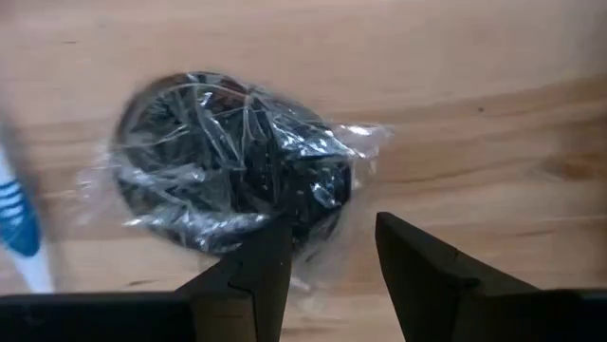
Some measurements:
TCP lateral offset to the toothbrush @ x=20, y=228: Left 13.2 cm.
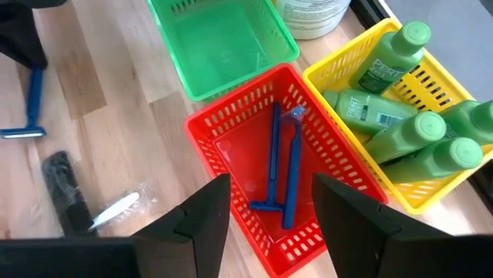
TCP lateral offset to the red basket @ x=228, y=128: Left 3.5 cm.
